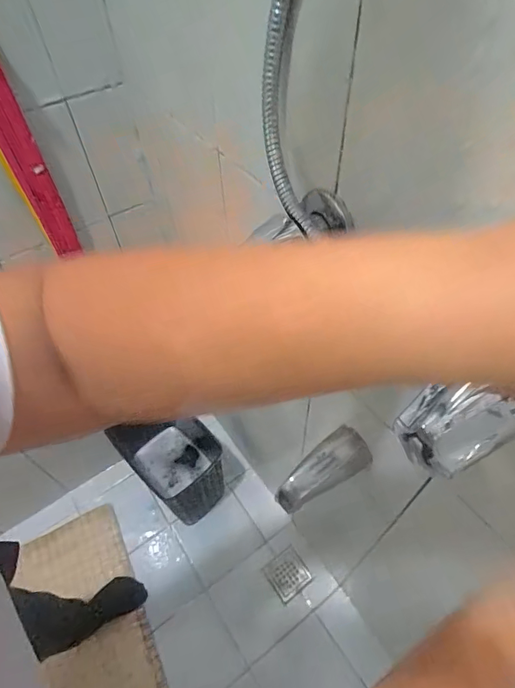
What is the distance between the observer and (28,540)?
3.858 feet

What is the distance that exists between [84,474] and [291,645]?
0.752 metres

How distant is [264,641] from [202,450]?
1.668 ft

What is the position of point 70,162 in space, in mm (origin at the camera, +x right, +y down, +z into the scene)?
(-330, -319, 732)

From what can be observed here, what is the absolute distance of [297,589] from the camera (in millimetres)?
1105

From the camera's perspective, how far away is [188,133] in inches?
29.23

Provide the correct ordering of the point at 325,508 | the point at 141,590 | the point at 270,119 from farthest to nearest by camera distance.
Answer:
the point at 325,508 > the point at 141,590 > the point at 270,119

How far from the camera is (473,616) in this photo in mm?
295

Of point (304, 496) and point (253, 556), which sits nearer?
point (304, 496)

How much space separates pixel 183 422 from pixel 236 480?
0.808 feet

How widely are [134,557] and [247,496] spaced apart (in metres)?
0.356

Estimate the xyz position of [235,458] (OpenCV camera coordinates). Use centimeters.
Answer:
(-7.0, 35.4, 128.9)

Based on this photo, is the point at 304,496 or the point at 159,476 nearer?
the point at 304,496

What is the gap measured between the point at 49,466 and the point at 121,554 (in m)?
0.345

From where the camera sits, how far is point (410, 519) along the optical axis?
1.117 m

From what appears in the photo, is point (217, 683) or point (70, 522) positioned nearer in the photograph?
point (217, 683)

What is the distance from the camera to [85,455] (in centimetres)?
129.0

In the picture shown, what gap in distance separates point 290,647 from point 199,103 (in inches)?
48.31

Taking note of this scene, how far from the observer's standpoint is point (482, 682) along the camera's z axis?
0.269m

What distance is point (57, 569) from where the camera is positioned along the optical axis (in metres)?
1.122

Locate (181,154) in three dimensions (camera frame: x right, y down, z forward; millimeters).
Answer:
(-146, -363, 795)

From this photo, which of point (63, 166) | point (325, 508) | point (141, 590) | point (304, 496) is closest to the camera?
point (304, 496)

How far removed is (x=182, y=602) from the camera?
3.583ft
